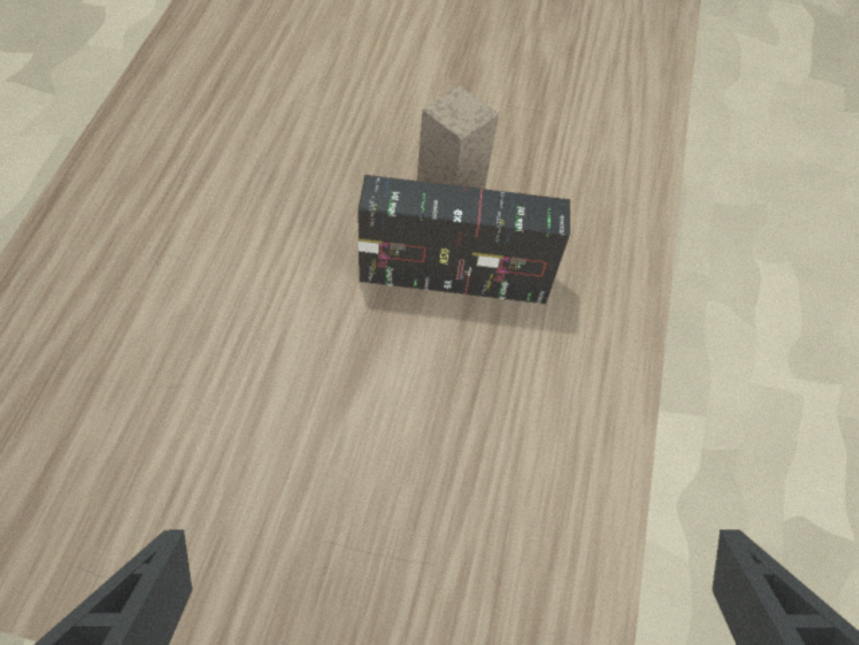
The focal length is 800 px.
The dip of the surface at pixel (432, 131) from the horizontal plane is 90°.
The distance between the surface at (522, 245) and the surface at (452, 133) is 7.3cm.
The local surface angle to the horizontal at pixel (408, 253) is 90°.
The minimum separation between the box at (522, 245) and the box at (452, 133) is 2.4cm.
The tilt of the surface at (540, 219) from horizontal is 0°.
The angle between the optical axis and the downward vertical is 32°.
